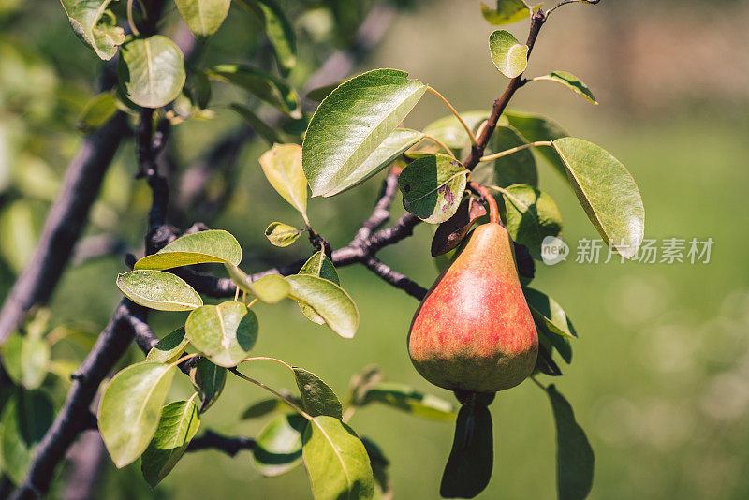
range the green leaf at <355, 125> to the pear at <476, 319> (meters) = 0.11
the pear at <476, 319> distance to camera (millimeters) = 474
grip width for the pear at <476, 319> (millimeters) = 59
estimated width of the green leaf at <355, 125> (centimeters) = 3
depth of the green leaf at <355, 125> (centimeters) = 48
